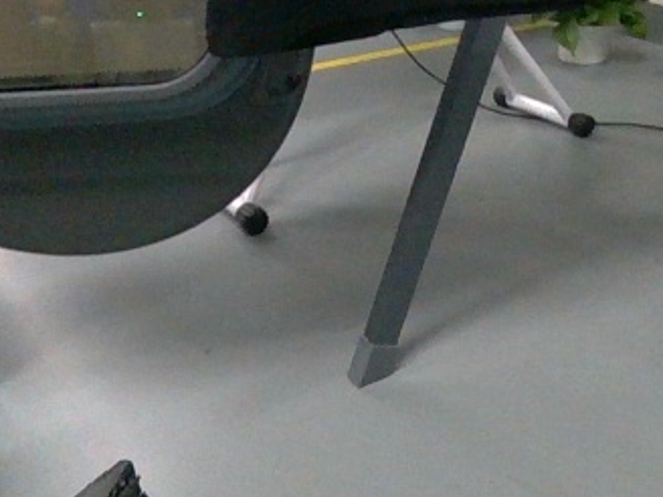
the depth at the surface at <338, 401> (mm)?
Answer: Approximately 966 mm
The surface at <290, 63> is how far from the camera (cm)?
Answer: Approximately 74.3 cm
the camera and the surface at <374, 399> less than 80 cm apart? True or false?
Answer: False
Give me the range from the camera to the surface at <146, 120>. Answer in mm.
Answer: Approximately 738 mm
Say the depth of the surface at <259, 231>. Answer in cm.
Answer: Approximately 137.4 cm
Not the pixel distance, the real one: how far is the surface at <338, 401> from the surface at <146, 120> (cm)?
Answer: Approximately 41.3 cm
